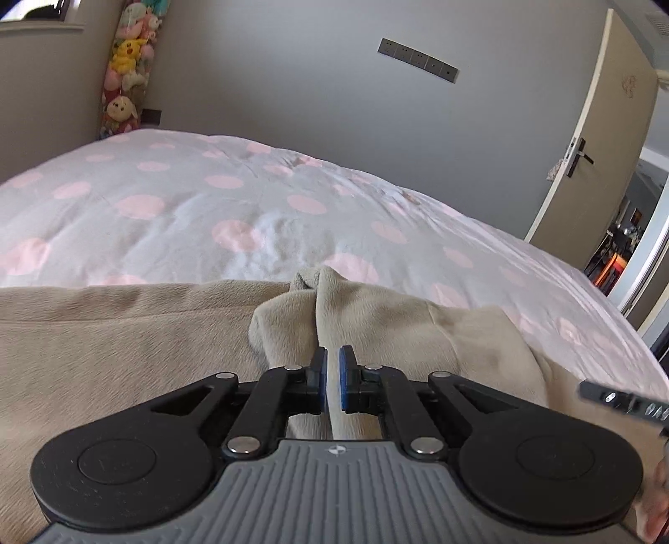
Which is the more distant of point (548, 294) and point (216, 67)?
point (216, 67)

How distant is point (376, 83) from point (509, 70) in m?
0.758

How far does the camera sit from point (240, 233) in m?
0.377

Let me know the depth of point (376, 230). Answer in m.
0.527

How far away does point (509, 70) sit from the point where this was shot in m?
1.218

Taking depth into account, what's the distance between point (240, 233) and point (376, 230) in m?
0.241

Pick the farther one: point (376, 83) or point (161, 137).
point (376, 83)

